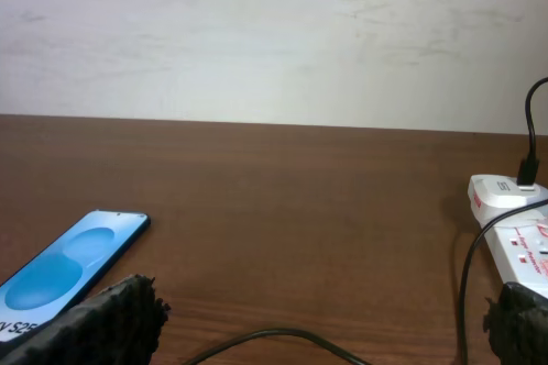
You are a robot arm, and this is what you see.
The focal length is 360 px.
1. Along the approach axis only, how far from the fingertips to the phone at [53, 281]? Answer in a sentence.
The forward distance from the fingertips along the gripper's axis to the phone at [53, 281] is 16.4 centimetres.
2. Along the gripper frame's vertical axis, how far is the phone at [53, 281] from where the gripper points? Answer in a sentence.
In the end effector's frame, the vertical correction needed to align with the phone at [53, 281] is 14.8 centimetres down.
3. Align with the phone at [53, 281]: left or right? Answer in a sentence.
In this image, the phone at [53, 281] sits on the gripper's left.
